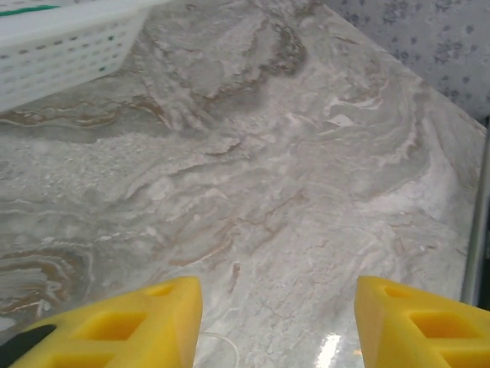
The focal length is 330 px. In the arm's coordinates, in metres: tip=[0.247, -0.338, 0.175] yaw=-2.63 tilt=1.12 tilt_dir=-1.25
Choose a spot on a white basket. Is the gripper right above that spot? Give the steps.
White basket: at (55, 50)
Going straight down, the gripper lands at: (187, 360)
Offset right in the picture ≈ -0.126 m
Offset up in the picture ≈ 0.165 m
Picture right, in the arm's axes = (cos(yaw), sin(yaw)) = (cos(-2.63), sin(-2.63)) = (-0.872, -0.490)
Picture up, in the arm's axes = (-sin(yaw), cos(yaw)) = (0.490, -0.872)
Move = offset right × picture right + offset up × picture up = -0.126 × (-0.872, -0.490) + 0.165 × (0.490, -0.872) = (0.191, -0.082) m
Target = tip + move = (0.247, -0.338) + (0.191, -0.082) = (0.438, -0.420) m
Distance to move = √(0.191² + (-0.082)²) = 0.208 m
Lined up (within 0.02 m)? 0.208 ≥ 0.02, so no
